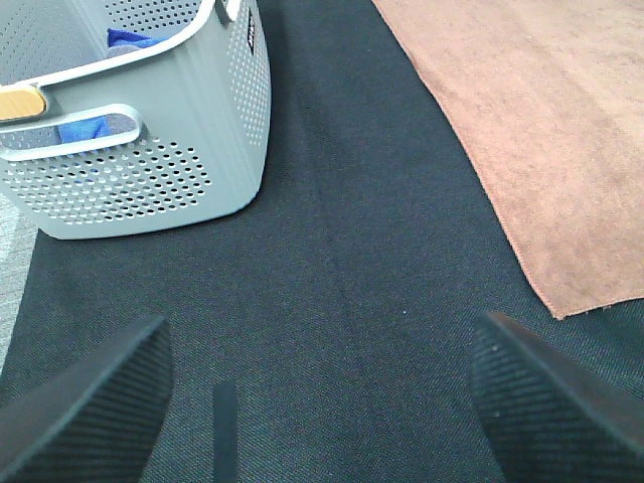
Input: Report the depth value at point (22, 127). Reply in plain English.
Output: That's 14.2 inches.
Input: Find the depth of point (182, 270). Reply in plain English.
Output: That's 17.7 inches.
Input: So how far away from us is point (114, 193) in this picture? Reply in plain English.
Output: About 17.0 inches from the camera.
